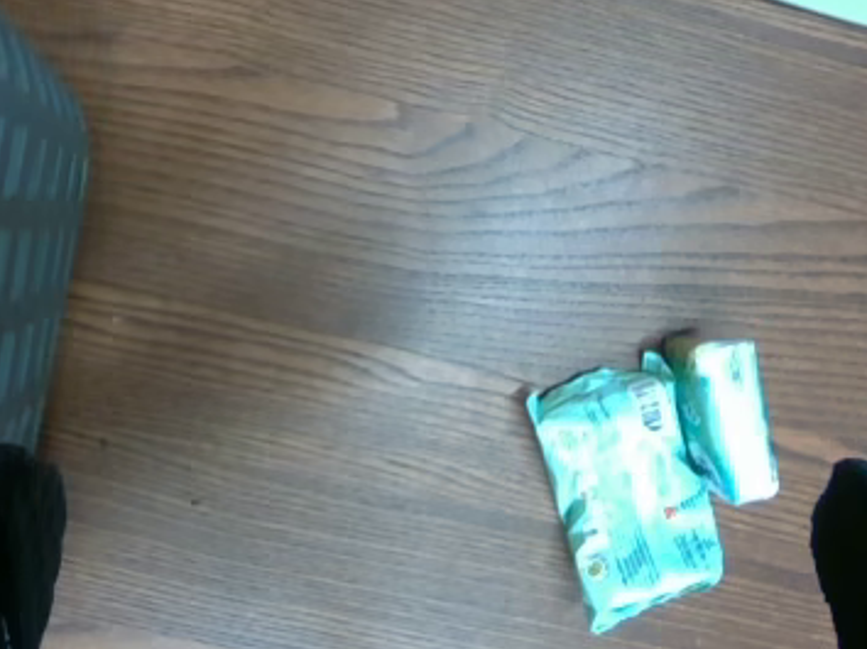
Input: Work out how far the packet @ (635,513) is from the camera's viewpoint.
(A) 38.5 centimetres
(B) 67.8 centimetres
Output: (A)
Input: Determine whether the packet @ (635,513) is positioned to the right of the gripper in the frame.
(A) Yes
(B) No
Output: (A)
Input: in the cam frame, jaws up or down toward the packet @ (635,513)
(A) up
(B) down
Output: (B)
